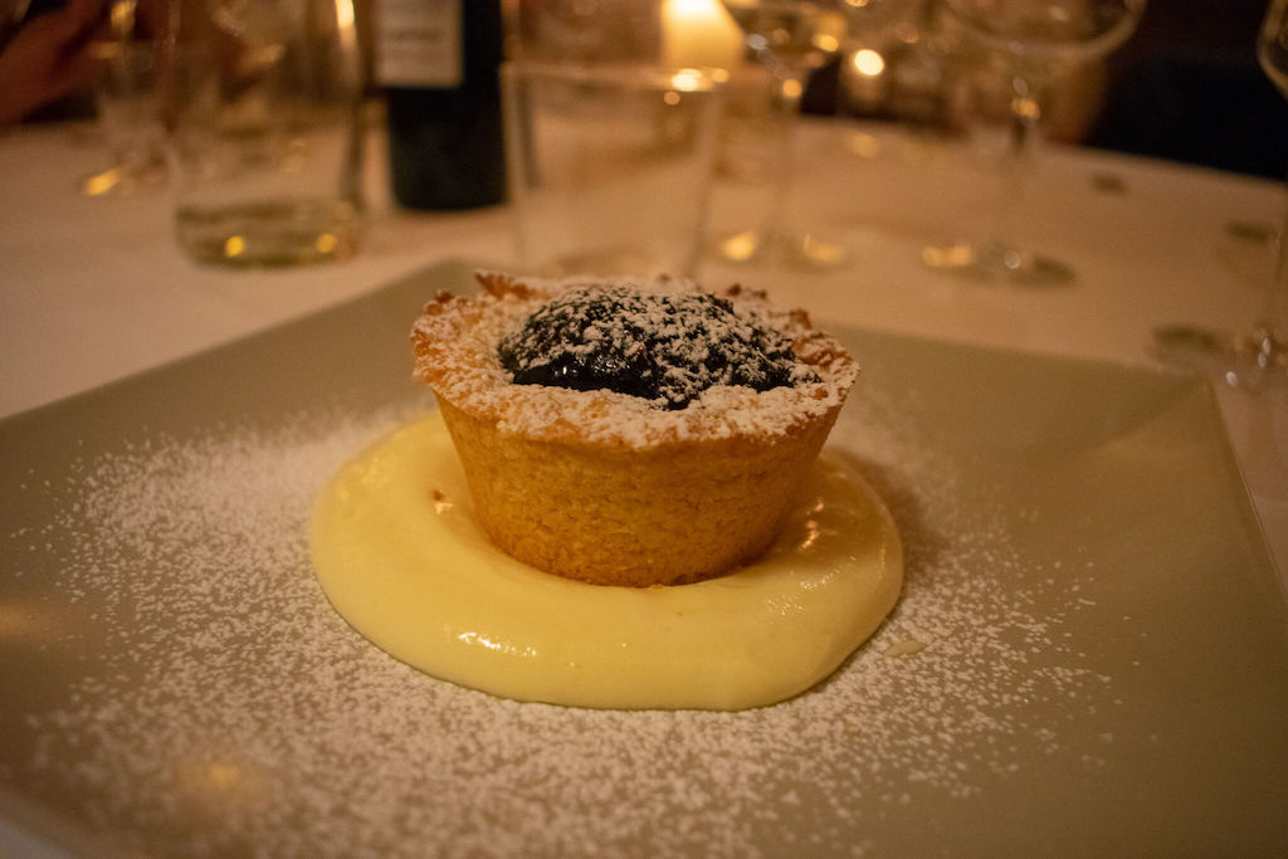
> Could you estimate how far the water glass seen at x=609, y=166 is from the camera (centimeters)?
45.7 cm
> Would pixel x=512, y=701 be more than 60 cm from the camera in this shot?
nope
> Let me know the depth of pixel x=689, y=384. (Unit: centimeters)
26.6 cm
> What's the distance from my viewpoint to pixel x=715, y=385 (centimeters)?
27.0 cm
> how far away is pixel x=94, y=522 from the camera in this shot
(Unit: centimeters)
27.2 cm
> Distance from the water glass seen at x=609, y=166 to pixel x=512, y=701 (centimeters)?
26.6 cm
> Please estimate how far pixel x=94, y=522 lies from pixel x=715, y=385. (Unit: centimeters)
14.1 cm
